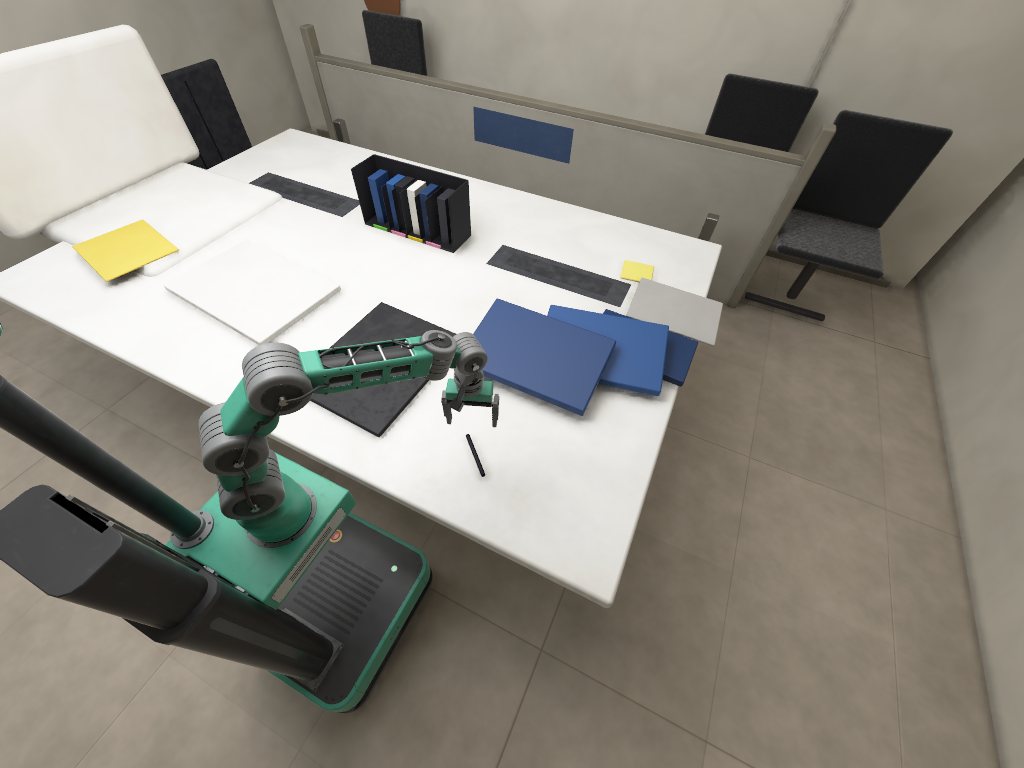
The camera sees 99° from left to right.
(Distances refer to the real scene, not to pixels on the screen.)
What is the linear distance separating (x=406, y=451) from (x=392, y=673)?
87.6 centimetres

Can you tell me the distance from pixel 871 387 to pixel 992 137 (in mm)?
1443

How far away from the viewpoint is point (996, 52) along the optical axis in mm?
2113

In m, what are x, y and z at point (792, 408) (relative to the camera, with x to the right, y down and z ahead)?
(1.509, 0.132, 2.339)

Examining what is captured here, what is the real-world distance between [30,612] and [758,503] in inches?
117.23

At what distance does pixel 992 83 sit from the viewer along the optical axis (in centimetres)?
218.7

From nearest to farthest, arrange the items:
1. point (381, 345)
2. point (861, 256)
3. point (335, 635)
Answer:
point (381, 345) < point (335, 635) < point (861, 256)

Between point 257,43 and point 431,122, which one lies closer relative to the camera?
point 431,122

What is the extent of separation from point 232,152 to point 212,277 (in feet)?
6.291

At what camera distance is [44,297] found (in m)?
1.661

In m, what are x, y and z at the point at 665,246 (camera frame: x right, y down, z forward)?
(0.704, -0.631, 1.995)

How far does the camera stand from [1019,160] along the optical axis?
2.333 m

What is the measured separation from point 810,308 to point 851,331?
0.270 metres

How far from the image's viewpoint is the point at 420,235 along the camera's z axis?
1935mm

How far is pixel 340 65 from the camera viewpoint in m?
2.846

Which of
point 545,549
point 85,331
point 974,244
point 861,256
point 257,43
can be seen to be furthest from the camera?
point 257,43

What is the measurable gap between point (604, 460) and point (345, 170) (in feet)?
6.888

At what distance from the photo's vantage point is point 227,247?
6.207ft

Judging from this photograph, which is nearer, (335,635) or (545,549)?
(545,549)

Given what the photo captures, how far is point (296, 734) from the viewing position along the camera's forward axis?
56.59 inches

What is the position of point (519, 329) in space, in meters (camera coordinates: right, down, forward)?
(0.026, -0.189, 1.507)

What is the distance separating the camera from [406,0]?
3.102m

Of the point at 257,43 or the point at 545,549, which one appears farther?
the point at 257,43
